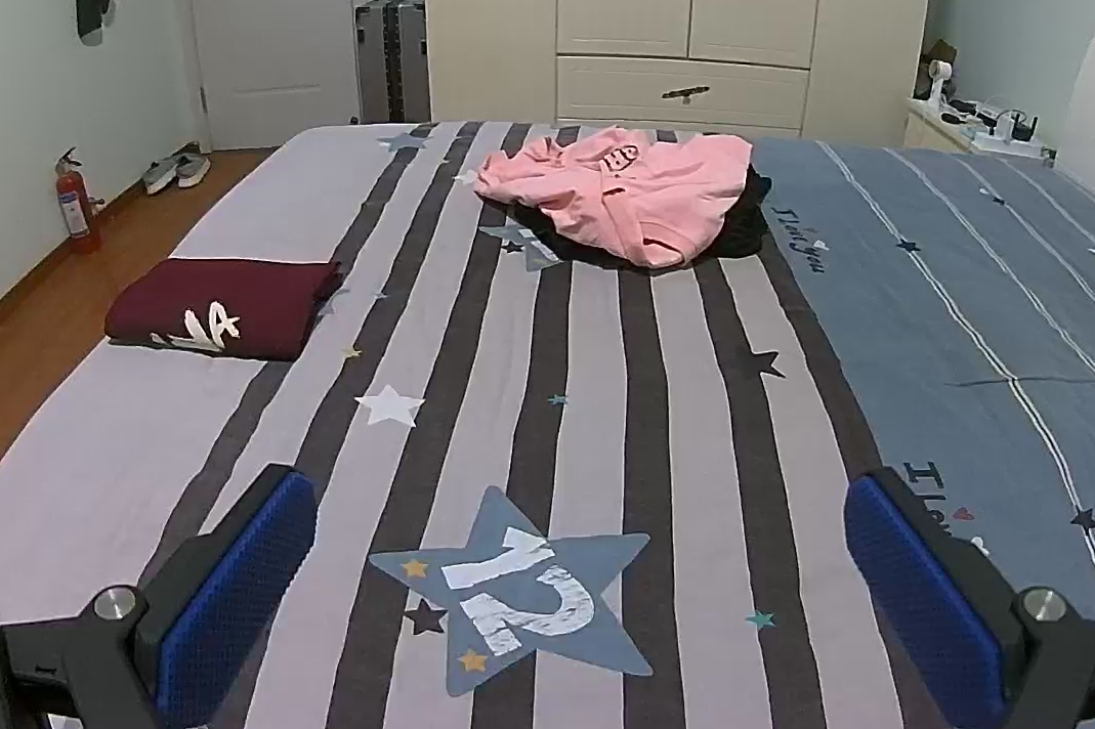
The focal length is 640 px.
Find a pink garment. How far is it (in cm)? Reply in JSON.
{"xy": [647, 201], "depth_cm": 83.7}
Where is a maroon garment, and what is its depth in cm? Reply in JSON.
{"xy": [220, 307], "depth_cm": 67.7}
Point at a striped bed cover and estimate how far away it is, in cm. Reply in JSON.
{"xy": [971, 307], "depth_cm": 77.9}
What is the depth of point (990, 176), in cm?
122.3
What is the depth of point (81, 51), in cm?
162.7
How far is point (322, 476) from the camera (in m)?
0.515
